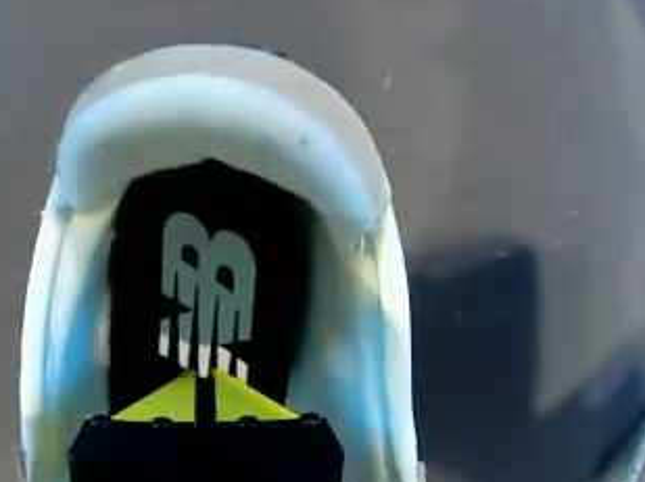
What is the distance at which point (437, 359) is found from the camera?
187 mm

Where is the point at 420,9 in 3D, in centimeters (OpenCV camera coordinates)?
(5.1, -10.3, 18.0)

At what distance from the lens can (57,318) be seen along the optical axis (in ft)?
0.27

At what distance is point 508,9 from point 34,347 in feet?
0.79

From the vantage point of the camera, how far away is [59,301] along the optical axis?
0.267 ft

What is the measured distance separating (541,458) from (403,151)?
18.4 cm

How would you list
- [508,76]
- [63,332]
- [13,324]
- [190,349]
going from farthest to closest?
[508,76] → [13,324] → [190,349] → [63,332]

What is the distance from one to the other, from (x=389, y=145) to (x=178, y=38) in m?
0.10

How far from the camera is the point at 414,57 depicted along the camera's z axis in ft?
0.59

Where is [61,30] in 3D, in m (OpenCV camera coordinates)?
(-0.108, -0.092, 0.150)

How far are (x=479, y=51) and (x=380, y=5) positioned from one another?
0.169 ft

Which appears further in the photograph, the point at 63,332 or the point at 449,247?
the point at 449,247

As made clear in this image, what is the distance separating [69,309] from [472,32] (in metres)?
0.20

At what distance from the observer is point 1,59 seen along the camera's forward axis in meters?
0.14

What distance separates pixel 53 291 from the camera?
0.263ft

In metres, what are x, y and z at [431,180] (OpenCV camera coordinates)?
(0.047, -0.024, 0.183)

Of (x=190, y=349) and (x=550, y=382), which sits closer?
(x=190, y=349)

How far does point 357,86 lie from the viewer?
0.17 metres

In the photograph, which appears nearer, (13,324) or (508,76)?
(13,324)

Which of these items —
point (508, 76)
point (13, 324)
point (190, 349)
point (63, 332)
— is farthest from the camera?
point (508, 76)

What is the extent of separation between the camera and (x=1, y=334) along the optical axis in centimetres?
15.0

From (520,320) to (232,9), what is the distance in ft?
0.62

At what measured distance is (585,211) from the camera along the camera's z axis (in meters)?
0.20
